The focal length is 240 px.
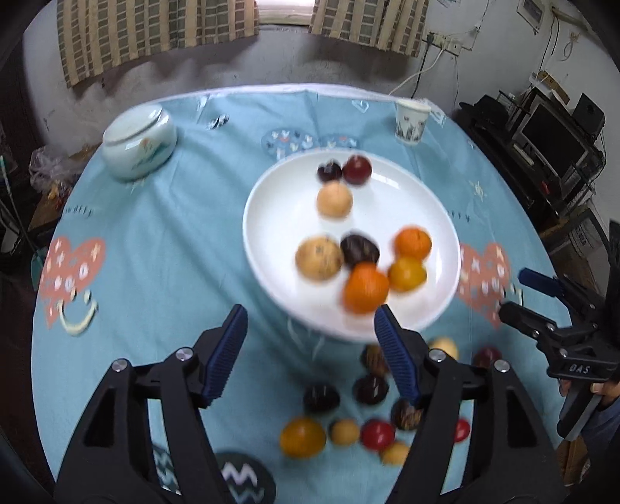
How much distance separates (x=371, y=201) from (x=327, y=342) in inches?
7.45

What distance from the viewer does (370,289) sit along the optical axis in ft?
0.643

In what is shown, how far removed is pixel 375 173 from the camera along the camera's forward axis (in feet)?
1.051

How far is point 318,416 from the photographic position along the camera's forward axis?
173 millimetres

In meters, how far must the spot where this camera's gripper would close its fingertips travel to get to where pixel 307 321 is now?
0.064

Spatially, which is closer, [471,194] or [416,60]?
[471,194]

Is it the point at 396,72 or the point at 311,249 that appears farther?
the point at 396,72

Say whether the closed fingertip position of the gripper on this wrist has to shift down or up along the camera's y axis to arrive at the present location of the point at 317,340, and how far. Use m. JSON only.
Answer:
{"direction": "down", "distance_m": 0.054}

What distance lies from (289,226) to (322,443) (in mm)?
223

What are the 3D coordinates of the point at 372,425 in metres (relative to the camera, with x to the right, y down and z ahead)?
(0.055, 0.157, 0.160)

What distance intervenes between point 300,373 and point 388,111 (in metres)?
0.541

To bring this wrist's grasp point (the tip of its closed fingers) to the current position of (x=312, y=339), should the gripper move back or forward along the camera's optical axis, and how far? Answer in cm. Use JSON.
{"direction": "forward", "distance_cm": 8.1}

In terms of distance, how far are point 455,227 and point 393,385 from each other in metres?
0.243

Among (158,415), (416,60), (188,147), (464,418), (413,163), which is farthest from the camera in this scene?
(416,60)

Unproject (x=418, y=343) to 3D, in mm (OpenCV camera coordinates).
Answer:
(44, 39, 83)

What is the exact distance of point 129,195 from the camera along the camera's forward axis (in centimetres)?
27.1

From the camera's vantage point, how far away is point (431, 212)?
11.46 inches

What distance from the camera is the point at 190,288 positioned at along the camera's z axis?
0.721 ft

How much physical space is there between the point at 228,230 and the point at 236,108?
30.3 centimetres

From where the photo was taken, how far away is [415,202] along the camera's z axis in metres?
0.304

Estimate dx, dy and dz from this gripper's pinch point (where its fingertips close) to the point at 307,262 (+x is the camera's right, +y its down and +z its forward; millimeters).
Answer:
(-2, -20, 87)

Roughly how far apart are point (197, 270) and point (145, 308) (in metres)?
0.072

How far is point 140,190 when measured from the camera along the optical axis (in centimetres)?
27.8

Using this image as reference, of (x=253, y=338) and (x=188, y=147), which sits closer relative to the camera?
(x=253, y=338)

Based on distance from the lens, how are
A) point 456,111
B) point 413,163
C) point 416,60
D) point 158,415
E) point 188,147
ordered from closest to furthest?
point 158,415 → point 188,147 → point 413,163 → point 416,60 → point 456,111

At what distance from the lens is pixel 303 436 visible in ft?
0.452

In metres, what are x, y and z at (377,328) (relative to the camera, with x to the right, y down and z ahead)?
(0.034, 0.041, 0.111)
